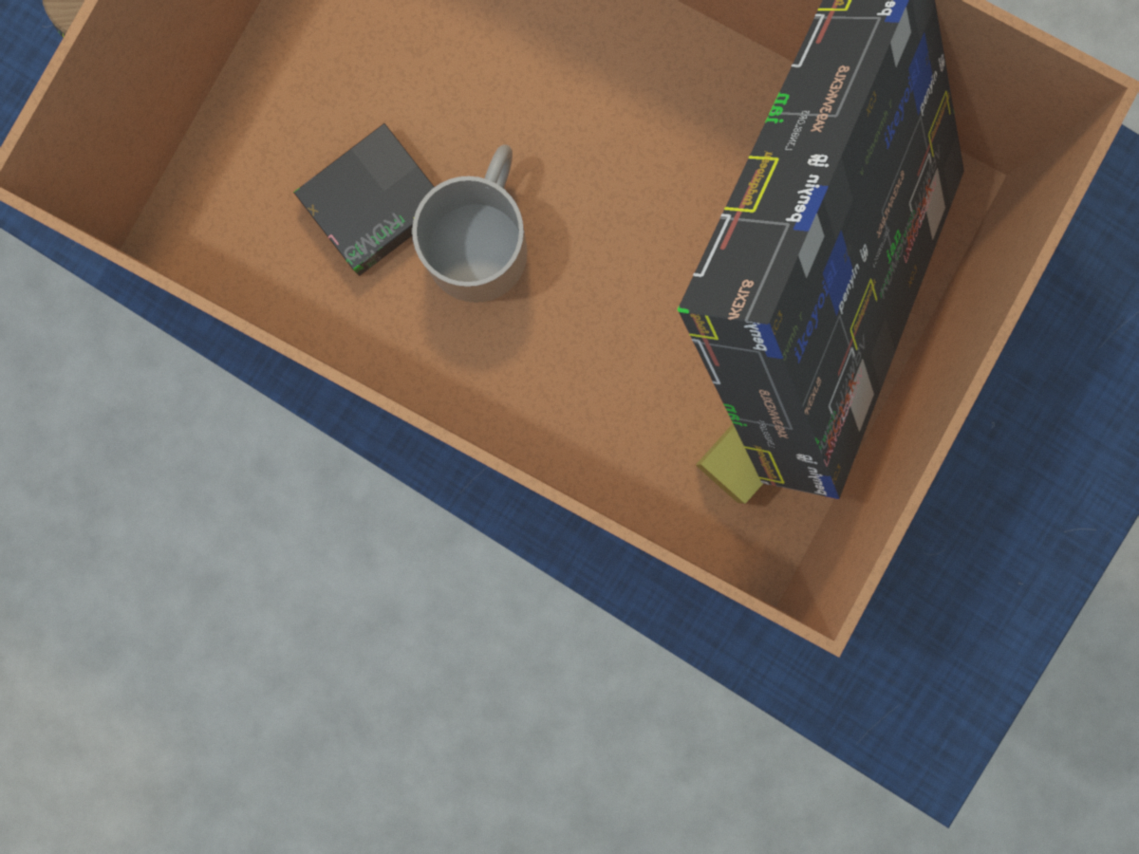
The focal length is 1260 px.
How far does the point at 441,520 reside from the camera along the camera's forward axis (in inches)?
72.15

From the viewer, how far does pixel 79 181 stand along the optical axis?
874mm

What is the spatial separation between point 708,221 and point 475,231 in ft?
0.604

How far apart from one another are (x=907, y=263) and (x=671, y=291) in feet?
0.678

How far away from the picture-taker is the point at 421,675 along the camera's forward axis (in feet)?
5.977

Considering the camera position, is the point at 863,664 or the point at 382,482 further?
the point at 382,482

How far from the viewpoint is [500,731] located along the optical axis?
1818mm

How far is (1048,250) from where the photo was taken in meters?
0.771

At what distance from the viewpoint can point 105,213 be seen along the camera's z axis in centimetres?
93.7

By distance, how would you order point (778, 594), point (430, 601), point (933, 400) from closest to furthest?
point (933, 400) → point (778, 594) → point (430, 601)

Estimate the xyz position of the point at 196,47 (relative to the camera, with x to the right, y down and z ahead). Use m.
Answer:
(-0.278, -0.282, 0.937)

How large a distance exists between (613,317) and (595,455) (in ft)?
0.360

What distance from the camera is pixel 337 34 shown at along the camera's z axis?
0.999 meters

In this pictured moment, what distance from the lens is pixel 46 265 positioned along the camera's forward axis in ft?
6.078

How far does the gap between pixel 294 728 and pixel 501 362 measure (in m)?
1.023

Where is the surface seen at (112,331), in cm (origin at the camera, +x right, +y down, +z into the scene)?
(-67.1, -14.0, 184.7)

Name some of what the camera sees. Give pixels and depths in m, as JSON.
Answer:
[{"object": "mug", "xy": [473, 233], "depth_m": 0.987}]

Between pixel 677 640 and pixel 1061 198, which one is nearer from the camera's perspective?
pixel 1061 198
